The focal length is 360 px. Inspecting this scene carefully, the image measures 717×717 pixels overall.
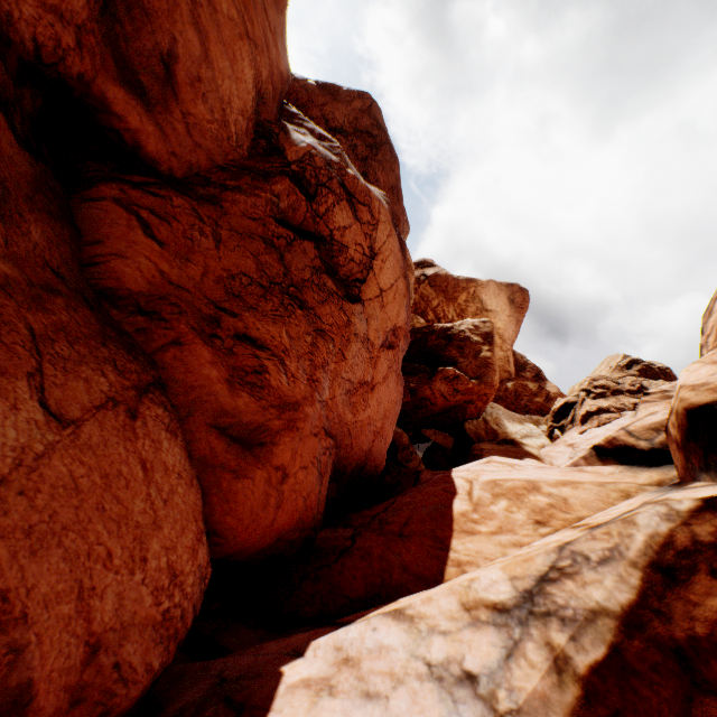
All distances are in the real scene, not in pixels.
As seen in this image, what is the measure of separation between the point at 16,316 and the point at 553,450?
1333 inches

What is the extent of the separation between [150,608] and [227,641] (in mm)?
4139

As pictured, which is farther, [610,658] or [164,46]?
[164,46]

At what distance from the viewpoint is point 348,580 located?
9.11 m

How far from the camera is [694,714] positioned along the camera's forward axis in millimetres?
3885

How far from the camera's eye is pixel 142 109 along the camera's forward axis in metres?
9.29

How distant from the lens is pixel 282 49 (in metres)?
16.0

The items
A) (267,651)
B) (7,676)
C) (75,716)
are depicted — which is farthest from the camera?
(267,651)

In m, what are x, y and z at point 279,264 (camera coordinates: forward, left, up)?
(11.35, 2.50, 2.96)

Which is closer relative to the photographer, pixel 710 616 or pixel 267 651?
pixel 710 616

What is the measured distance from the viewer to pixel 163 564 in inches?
207

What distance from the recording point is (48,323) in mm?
5367

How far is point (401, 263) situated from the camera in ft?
60.9

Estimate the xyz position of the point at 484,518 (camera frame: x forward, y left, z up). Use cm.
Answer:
(980, -344, -436)

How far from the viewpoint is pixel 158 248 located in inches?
322

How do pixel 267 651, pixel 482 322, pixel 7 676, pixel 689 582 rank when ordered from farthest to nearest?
pixel 482 322 → pixel 267 651 → pixel 689 582 → pixel 7 676

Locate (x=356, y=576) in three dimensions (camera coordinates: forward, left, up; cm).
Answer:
(915, 4, -556)

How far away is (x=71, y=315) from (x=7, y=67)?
5746 millimetres

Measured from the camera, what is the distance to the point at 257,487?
24.5ft

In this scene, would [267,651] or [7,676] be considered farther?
[267,651]

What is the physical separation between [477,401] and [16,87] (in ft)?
114

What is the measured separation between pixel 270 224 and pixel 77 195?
17.9 feet

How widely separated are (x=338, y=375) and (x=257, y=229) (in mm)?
5554
